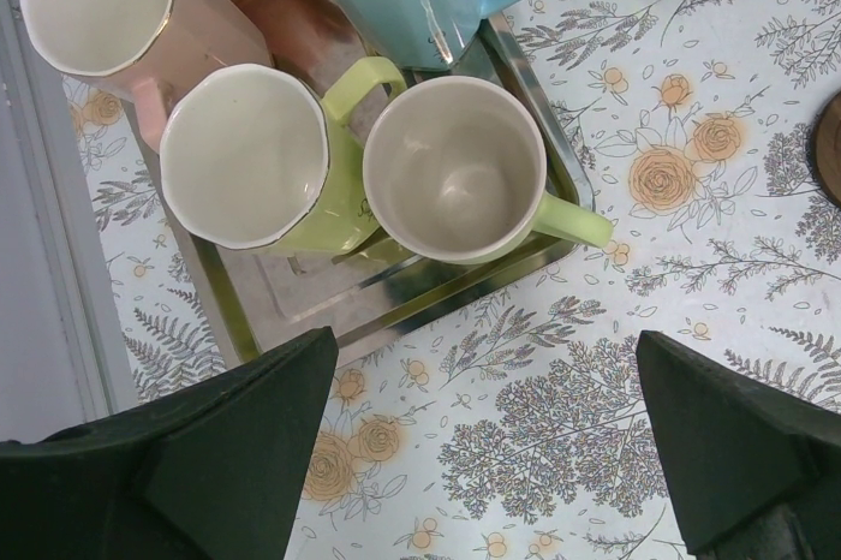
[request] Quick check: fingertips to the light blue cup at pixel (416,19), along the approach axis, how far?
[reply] roughly 7.2 inches
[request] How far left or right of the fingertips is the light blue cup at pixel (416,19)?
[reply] left: 1.4 inches
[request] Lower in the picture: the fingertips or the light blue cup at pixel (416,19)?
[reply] the fingertips
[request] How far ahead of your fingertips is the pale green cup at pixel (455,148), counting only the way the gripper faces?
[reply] roughly 6.5 inches
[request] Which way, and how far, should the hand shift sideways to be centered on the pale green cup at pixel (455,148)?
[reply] left: 0.7 inches
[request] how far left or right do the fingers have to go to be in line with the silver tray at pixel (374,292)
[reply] left: 2.9 inches
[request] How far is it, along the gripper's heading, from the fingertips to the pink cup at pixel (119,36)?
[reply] roughly 7.3 inches
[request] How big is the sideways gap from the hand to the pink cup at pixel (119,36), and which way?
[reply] left: 7.6 inches
